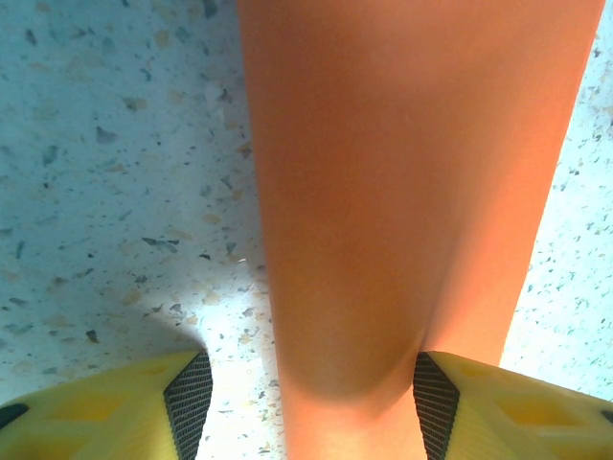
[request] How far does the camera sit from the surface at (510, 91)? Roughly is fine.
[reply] 0.08 meters
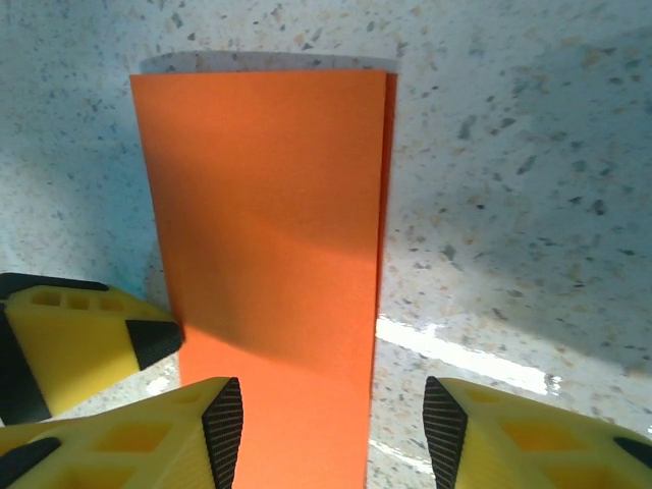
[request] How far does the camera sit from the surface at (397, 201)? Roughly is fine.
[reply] 0.11 meters
